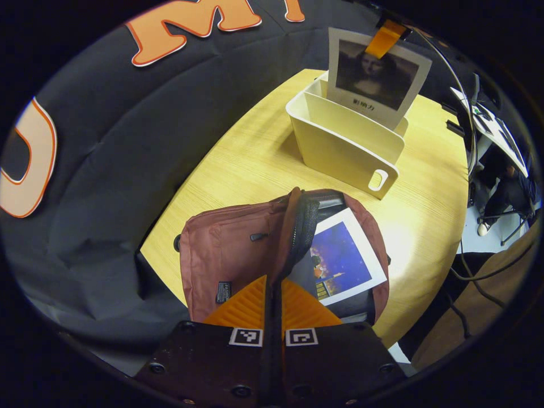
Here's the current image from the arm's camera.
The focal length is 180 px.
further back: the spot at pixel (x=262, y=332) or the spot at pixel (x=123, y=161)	spot at pixel (x=123, y=161)
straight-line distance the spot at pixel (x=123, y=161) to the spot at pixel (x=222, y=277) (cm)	33
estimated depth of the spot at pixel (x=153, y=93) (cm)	23
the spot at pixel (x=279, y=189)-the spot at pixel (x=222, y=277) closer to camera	spot at pixel (x=222, y=277)
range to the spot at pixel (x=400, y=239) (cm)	33
